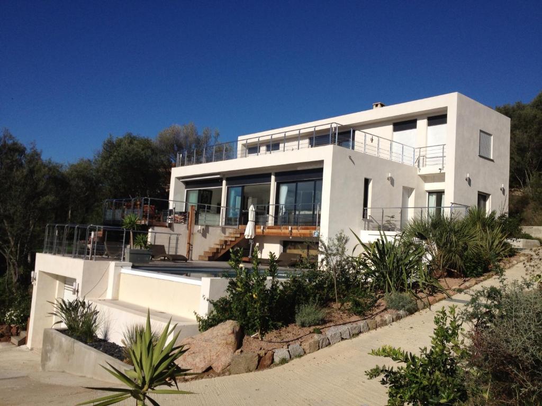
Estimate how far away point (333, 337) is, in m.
9.18
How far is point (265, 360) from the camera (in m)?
8.33
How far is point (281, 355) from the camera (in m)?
8.49
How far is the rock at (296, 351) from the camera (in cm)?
865.6
